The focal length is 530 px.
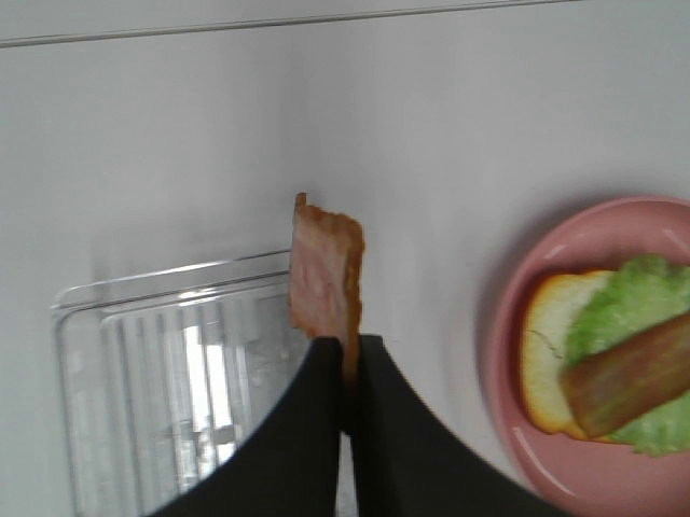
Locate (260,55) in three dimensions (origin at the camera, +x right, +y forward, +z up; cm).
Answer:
(-5.1, 32.7, 11.0)

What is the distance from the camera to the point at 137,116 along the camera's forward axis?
1.031 feet

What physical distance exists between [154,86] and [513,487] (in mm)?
308

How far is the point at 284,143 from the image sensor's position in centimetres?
32.6

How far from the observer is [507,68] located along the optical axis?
34.9 centimetres

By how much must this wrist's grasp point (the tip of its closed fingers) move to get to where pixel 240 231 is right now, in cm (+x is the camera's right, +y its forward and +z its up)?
(-6.1, 19.7, 3.4)

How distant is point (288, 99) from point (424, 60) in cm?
9.1

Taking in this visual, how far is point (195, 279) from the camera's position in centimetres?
31.2

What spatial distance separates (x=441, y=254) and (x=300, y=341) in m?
0.10

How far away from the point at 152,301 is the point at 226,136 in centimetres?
10.6

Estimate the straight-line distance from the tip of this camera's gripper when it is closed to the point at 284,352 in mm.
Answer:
202

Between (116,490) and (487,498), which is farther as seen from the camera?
(116,490)

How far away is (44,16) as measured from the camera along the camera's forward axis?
1.018ft

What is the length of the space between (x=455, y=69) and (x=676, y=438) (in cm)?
25.9

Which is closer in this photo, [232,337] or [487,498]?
[487,498]

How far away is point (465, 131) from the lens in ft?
1.12

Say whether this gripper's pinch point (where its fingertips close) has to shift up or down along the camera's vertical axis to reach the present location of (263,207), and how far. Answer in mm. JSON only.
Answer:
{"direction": "up", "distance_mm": 48}

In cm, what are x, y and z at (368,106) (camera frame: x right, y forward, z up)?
(1.6, 33.4, 8.1)

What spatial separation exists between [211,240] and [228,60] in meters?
0.11

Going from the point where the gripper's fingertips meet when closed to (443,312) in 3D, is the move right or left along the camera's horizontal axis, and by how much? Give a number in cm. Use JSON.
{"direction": "right", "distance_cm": 6.3}

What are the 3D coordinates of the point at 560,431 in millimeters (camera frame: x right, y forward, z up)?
(125, 310, -114)

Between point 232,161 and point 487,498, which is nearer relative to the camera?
point 487,498

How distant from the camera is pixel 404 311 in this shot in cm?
32.8

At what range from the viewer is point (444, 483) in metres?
0.07

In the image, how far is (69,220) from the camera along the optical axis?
30.4 centimetres
